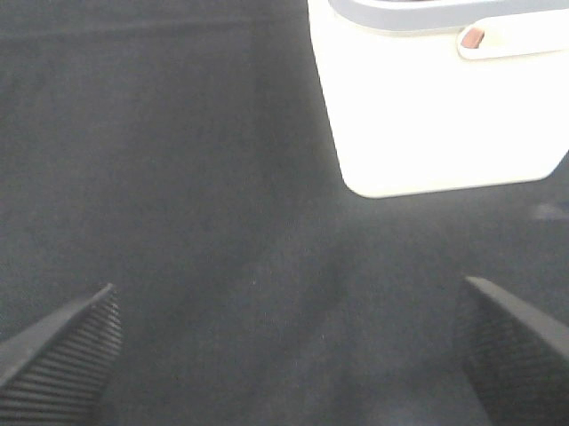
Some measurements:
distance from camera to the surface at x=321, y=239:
40.5 centimetres
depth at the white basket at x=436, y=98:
33.8 centimetres
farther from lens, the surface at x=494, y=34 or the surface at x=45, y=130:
the surface at x=45, y=130
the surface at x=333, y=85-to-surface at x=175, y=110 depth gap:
14.4 centimetres
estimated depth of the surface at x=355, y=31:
30.6 centimetres
